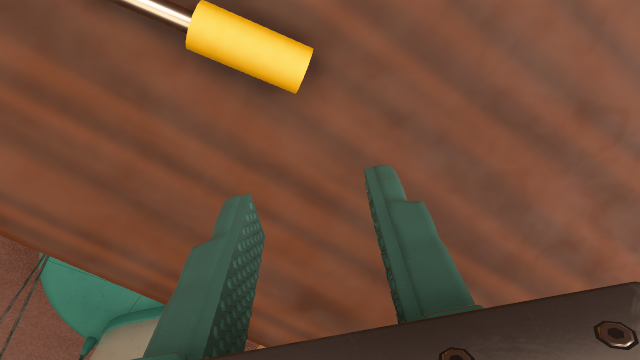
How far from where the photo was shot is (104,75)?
23.3cm

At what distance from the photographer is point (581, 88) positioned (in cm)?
24.2

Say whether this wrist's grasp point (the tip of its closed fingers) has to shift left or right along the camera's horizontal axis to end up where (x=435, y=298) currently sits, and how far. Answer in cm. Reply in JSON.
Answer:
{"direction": "right", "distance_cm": 2.6}

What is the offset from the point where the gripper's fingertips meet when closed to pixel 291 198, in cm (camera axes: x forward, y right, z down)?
(11.9, -1.6, 0.3)

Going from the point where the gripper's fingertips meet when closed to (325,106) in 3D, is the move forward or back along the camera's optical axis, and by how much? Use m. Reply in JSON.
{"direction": "forward", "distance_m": 0.091}

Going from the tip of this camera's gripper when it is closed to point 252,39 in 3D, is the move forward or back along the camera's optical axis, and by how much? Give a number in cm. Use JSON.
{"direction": "forward", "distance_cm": 5.1}

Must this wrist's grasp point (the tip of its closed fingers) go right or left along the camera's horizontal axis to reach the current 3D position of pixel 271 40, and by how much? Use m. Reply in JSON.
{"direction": "left", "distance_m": 0.022}

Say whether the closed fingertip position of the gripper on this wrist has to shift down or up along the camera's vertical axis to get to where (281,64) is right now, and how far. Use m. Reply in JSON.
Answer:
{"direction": "up", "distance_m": 0.067}

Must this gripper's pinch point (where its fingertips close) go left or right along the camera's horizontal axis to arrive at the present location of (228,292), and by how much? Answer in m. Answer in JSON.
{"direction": "left", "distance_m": 0.021}

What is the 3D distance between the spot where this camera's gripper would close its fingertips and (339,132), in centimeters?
10.7

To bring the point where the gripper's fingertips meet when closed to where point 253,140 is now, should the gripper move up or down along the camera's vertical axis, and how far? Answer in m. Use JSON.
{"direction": "up", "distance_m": 0.033}

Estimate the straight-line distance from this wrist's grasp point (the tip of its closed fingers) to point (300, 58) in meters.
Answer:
0.090

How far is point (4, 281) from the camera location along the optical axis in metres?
1.249

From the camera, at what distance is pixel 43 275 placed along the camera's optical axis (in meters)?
1.002

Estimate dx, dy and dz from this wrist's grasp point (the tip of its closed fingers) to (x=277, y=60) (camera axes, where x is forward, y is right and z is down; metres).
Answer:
(0.054, -0.019, -0.069)

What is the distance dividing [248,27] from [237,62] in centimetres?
1.8

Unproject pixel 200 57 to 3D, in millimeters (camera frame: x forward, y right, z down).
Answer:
(230, -67, -68)

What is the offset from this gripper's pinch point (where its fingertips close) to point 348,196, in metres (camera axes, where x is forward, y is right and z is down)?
(0.119, 0.021, 0.002)

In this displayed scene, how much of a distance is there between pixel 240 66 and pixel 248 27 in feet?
0.064

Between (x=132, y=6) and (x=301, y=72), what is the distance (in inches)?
3.45
